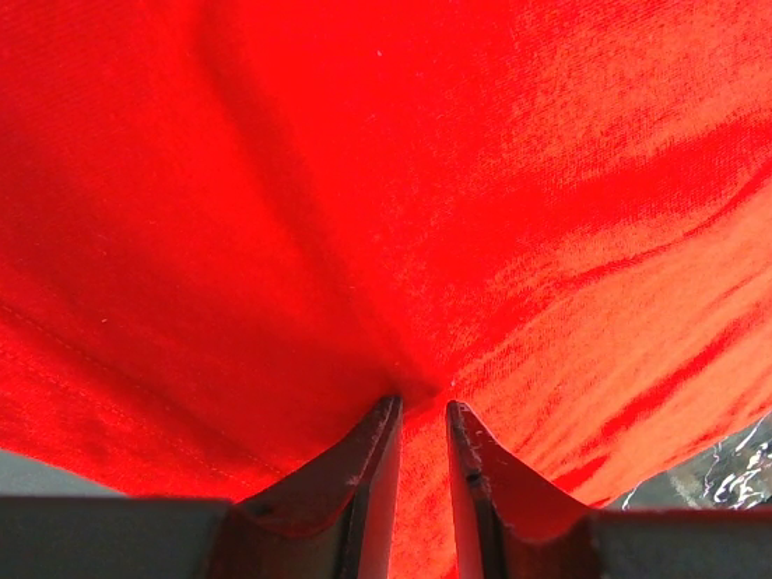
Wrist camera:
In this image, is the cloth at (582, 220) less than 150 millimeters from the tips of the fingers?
Yes.

